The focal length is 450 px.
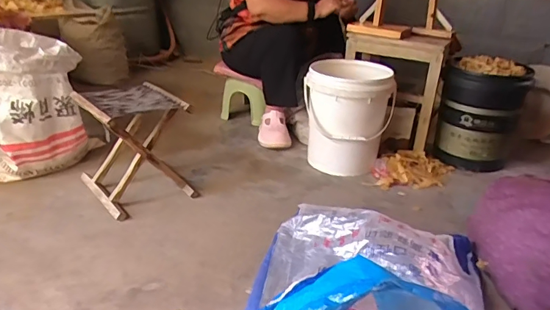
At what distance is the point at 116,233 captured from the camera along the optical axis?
118.0 cm

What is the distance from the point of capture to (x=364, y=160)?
5.072 ft

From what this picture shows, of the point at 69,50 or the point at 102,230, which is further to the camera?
the point at 69,50

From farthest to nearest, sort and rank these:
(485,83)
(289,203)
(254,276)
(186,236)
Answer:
(485,83)
(289,203)
(186,236)
(254,276)

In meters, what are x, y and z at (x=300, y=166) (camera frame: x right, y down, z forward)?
(0.093, 0.042, 1.597)

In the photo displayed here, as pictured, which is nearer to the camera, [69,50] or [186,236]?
[186,236]

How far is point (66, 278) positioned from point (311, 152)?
0.868m

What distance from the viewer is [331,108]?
1.418 metres

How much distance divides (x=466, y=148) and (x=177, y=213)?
1.031m

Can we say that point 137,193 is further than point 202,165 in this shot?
No

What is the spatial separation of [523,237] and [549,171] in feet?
2.649

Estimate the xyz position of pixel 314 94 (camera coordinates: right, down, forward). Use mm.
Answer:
(127, -191, 1420)

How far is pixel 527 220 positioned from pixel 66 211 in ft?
3.962

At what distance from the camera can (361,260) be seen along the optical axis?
0.555 metres

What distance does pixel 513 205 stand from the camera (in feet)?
3.473

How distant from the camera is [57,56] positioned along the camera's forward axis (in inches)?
53.46

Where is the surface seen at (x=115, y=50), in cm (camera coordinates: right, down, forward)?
(-84.1, -55.2, 235.9)

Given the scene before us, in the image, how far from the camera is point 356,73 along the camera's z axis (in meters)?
1.584

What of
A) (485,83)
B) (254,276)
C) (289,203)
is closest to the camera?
(254,276)

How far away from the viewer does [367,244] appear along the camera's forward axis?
38.00 inches

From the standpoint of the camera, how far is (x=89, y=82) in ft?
7.837

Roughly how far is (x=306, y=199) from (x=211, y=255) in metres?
0.360

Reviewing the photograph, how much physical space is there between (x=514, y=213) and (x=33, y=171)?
1.387m
